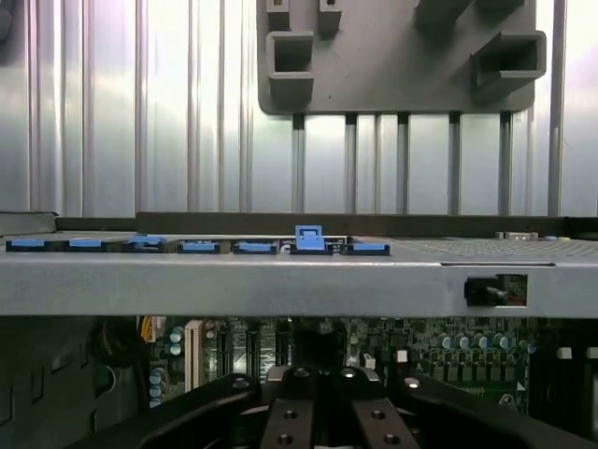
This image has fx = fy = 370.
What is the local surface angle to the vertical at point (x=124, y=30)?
90 degrees

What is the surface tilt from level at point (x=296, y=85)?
86 degrees

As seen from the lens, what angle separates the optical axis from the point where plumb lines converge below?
2 degrees

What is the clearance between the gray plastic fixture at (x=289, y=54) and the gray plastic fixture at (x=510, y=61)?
4.6 inches

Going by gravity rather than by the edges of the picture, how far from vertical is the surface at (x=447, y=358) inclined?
88 degrees

